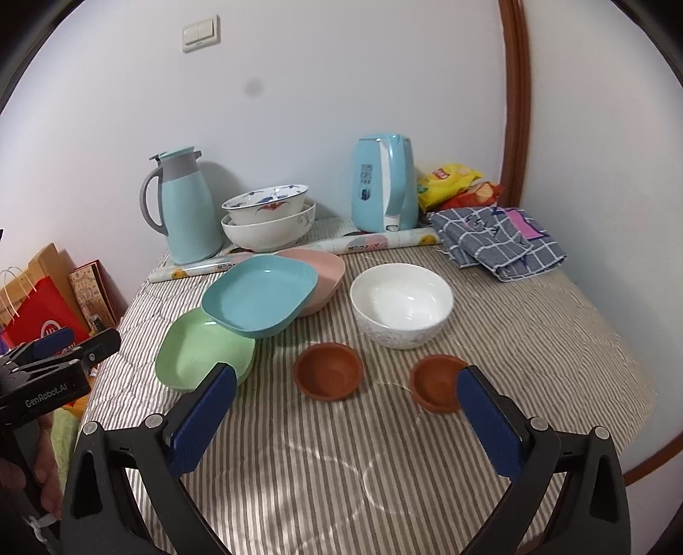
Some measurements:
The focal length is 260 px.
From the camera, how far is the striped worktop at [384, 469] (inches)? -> 7.8 inches.
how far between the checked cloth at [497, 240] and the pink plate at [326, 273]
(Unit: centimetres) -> 33.3 centimetres.
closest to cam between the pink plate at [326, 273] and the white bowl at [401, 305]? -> The white bowl.
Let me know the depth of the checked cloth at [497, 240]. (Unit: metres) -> 0.444 metres.
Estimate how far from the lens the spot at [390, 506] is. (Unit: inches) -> 6.7 inches.
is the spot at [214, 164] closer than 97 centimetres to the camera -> Yes.
